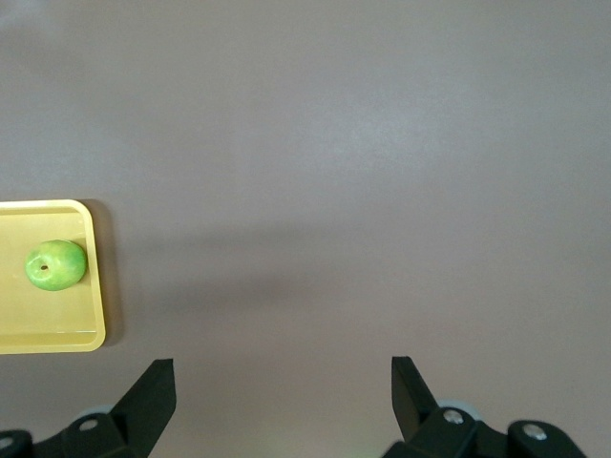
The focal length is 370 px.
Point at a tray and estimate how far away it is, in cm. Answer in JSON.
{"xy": [41, 322], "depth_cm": 65.5}
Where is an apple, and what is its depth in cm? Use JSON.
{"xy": [55, 264], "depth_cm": 56.8}
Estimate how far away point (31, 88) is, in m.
0.598
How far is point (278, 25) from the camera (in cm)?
57.3
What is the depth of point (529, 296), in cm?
62.3
